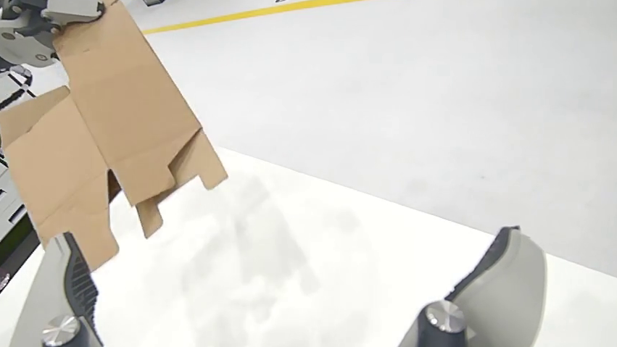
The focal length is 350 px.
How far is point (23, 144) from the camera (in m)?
0.288
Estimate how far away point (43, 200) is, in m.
0.272
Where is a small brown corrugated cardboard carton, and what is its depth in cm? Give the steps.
Position in the image: (122, 127)
Opposite edges: (17, 186), (174, 83)
Span in pixels = √((174 - 17)² + (186 - 83)²) = 188 px
Physical span ≈ 15.5 cm
Distance = focal length · physical span / span in pixels = 350 · 15.5 / 188 = 28.9 cm
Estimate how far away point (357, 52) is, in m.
1.624
